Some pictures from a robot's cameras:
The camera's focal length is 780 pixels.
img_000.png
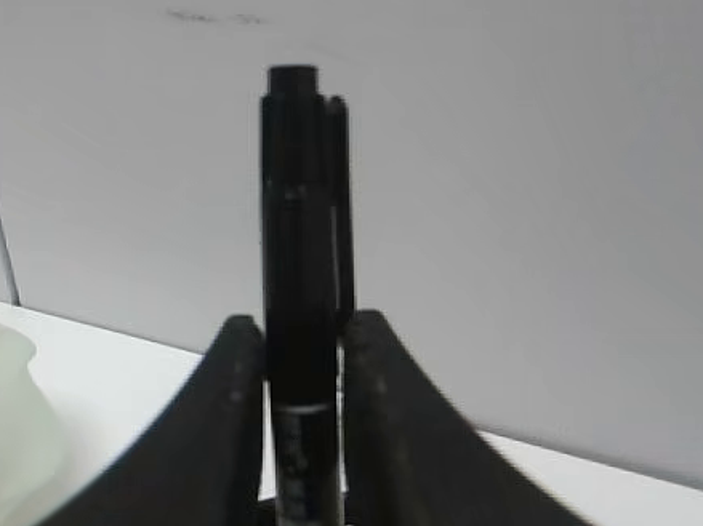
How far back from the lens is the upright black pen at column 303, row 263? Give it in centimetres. Approx. 10.9 cm
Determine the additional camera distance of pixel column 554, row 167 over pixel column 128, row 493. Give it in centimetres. Approx. 19.7 cm
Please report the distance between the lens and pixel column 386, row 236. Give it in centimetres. Approx. 30.9 cm
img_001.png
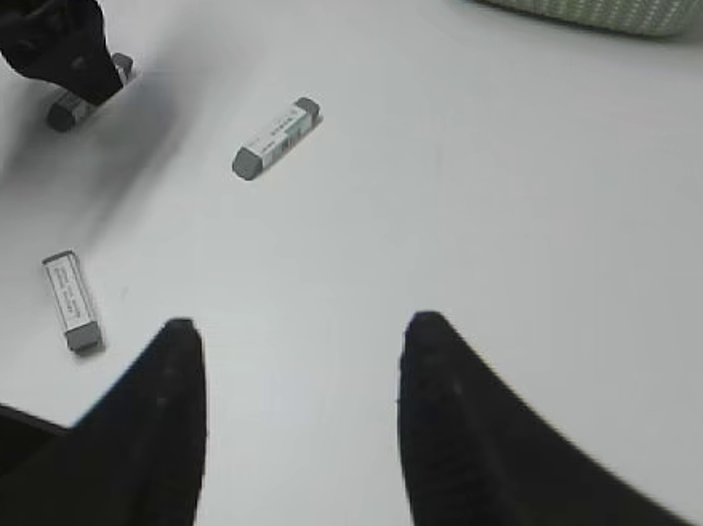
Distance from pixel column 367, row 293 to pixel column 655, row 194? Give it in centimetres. Approx. 16.9 cm
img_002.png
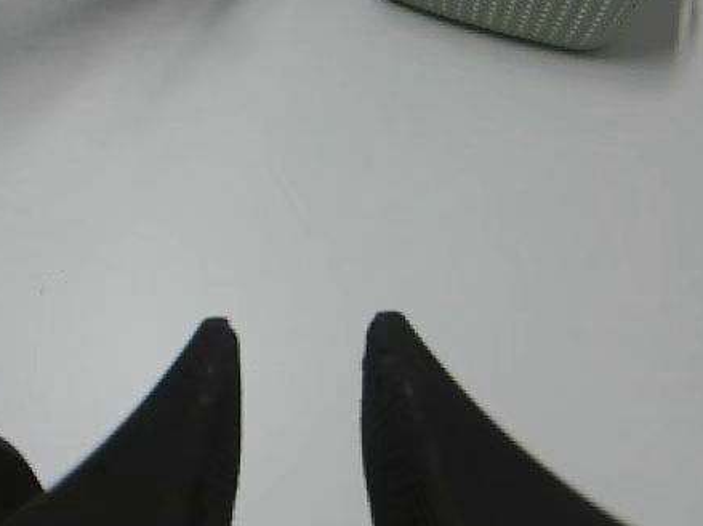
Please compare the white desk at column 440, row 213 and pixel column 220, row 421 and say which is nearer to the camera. Pixel column 220, row 421
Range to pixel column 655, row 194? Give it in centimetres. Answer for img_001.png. Approx. 43.2 cm
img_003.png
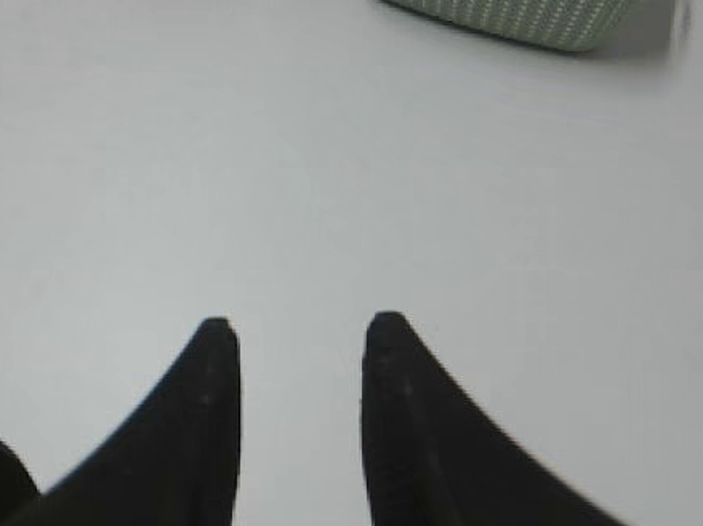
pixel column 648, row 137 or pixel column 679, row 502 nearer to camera Pixel column 679, row 502
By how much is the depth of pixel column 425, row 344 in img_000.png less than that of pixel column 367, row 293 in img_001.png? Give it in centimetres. 5.9 cm
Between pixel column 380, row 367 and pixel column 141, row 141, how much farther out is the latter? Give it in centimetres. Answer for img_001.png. Approx. 7.4 cm
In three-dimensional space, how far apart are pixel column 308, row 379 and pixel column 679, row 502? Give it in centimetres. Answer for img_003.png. Approx. 16.9 cm
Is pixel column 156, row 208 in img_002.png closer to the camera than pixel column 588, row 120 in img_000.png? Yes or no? No
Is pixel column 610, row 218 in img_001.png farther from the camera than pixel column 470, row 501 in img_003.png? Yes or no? Yes
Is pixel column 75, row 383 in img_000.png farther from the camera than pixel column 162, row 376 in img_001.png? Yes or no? Yes
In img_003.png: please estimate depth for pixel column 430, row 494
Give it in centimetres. Approx. 7.8 cm
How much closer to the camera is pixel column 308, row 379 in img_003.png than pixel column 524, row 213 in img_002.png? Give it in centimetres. 6.9 cm
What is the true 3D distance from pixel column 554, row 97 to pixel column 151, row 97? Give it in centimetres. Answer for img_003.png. Approx. 24.9 cm
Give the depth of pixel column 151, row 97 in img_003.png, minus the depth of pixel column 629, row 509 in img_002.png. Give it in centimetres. 10.5 cm
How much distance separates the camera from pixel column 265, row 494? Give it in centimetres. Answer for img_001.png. Approx. 33.6 cm
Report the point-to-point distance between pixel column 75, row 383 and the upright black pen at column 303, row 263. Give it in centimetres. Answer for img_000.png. Approx. 28.4 cm
